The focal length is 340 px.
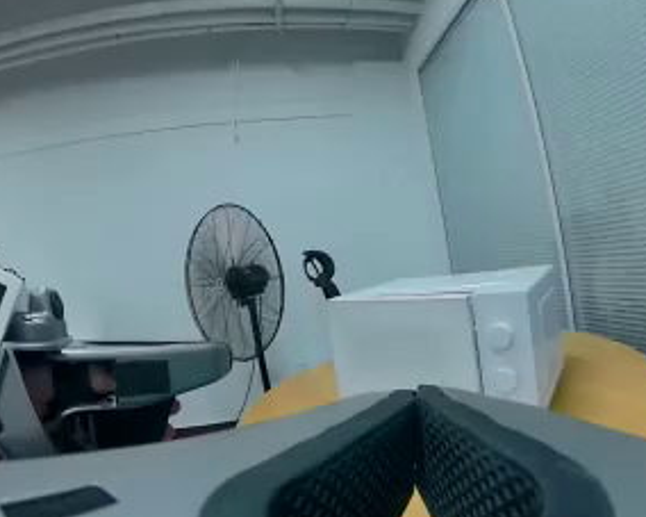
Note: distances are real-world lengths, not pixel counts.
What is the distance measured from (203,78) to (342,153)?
121.6 centimetres

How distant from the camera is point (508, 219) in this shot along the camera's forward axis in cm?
145.4

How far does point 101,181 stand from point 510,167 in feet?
8.71

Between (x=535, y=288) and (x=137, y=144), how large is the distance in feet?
8.81

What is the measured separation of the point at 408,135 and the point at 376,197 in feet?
1.82

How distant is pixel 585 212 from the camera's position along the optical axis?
38.10 inches

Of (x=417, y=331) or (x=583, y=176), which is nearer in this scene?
(x=417, y=331)

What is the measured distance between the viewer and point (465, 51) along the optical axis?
1.57m

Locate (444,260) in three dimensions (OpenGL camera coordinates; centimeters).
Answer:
(85.2, -2.8, -233.6)

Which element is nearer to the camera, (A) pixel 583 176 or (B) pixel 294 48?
(A) pixel 583 176

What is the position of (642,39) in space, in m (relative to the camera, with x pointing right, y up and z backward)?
(0.879, 0.618, -0.578)

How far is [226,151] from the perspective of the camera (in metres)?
2.42

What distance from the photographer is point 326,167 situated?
243.5 cm

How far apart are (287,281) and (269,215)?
46.5 cm

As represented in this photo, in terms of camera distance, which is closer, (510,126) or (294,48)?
(510,126)

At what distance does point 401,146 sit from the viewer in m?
2.44

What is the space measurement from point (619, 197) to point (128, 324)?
278.3cm

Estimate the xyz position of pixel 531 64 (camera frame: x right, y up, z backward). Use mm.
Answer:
(822, 794, -1090)

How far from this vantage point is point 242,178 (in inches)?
95.20

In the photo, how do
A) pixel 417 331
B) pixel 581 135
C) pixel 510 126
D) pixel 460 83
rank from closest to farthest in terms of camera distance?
pixel 417 331 → pixel 581 135 → pixel 510 126 → pixel 460 83

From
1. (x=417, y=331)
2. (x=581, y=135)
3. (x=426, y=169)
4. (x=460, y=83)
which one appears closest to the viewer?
(x=417, y=331)

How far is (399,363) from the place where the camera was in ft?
2.08

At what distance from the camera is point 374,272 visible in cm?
238.3
